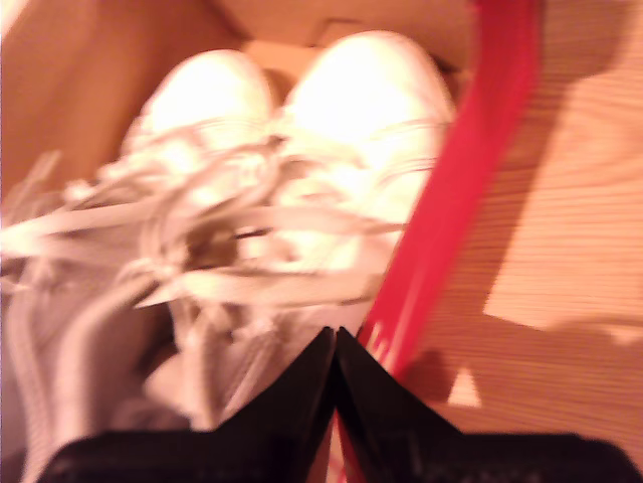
[request] distance camera pixel column 354, row 439
a: 18.7 cm b: 70.7 cm c: 9.6 cm d: 36.4 cm
[reply] c
[request] How far is pixel column 139, row 33 away from pixel column 338, row 200?
a: 29.8 cm b: 15.2 cm
[reply] b
[request] Depth of pixel column 337, row 109 from the viewer?
a: 12.3 cm b: 22.8 cm
[reply] b
[request] What's the camera's distance to pixel column 260, row 235?
a: 22.4 cm b: 11.5 cm
[reply] a
[request] Report the depth value at pixel column 319, row 450.
a: 20.2 cm b: 9.8 cm
[reply] b
